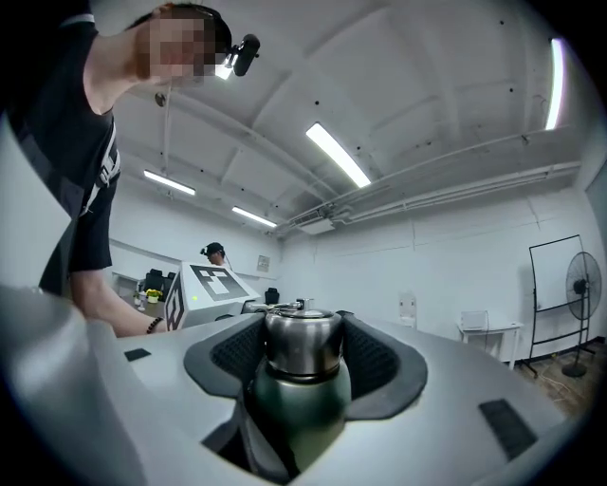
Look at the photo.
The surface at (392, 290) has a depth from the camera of 7.5 feet.
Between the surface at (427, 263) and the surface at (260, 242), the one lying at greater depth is the surface at (260, 242).
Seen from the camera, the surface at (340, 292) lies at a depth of 10.1 feet.
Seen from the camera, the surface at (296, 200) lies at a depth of 11.8 feet.
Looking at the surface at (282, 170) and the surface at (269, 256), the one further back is the surface at (269, 256).
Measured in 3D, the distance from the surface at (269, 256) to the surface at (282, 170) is 10.5 feet.
